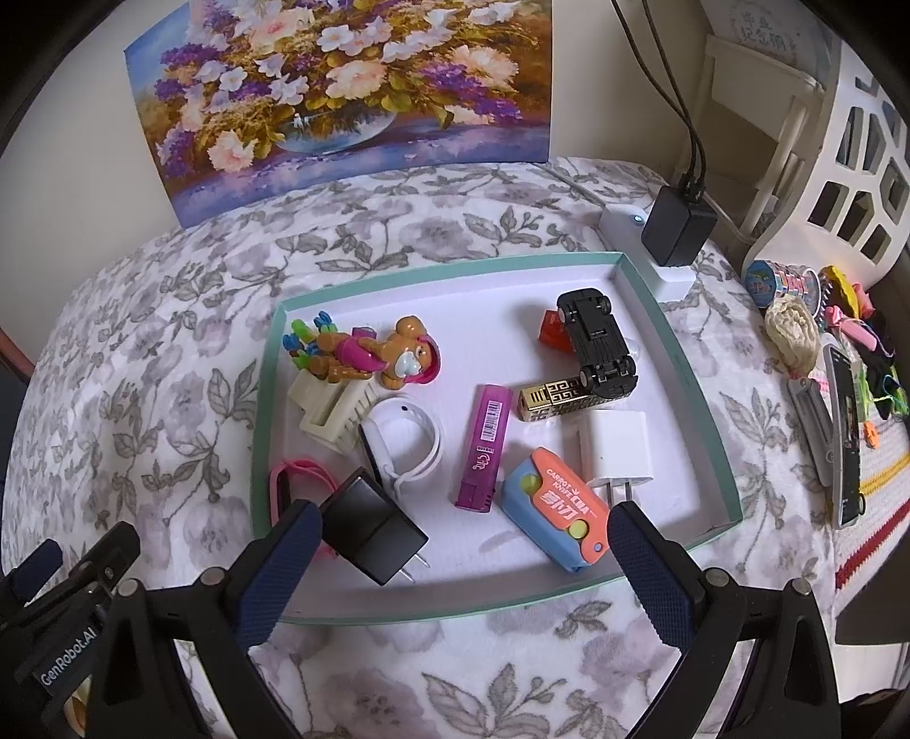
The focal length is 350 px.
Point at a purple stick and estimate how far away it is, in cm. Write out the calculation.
Position in the image: (486, 445)
Edge pixels: (471, 511), (497, 385)
Span in the image = √((497 - 471)² + (511 - 385)²) = 129 px
Real span ≈ 8.0 cm
Distance = focal length × real span / span in the image = 350 × 8.0 / 129 = 21.7 cm
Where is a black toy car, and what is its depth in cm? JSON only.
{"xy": [598, 341], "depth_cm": 20.0}
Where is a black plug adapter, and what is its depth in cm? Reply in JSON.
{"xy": [678, 226], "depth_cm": 21.1}
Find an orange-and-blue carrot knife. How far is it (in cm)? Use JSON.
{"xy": [560, 518], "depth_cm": 17.4}
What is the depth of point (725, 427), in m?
0.214
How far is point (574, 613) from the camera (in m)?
0.168
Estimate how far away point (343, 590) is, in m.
0.178
